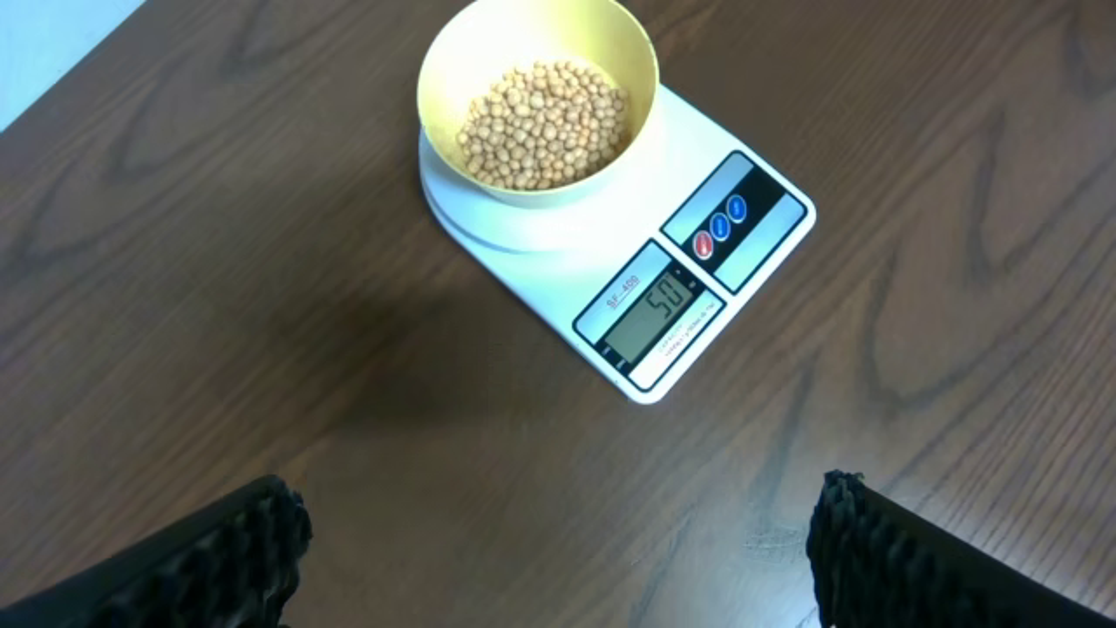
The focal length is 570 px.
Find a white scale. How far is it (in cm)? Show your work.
Pixel: (637, 264)
Edge pixels: (517, 294), (686, 104)
Span in pixels = √((686 − 517)² + (294 − 104)²) = 254 px
Real span ≈ 15.1 cm
Distance from the camera = focal length × real span / span in pixels = 570 × 15.1 / 254 = 33.9 cm
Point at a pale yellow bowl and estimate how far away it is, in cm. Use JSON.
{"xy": [506, 34], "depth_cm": 30.8}
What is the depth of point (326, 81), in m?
0.39
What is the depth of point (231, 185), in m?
0.38
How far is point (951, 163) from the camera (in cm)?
33.4
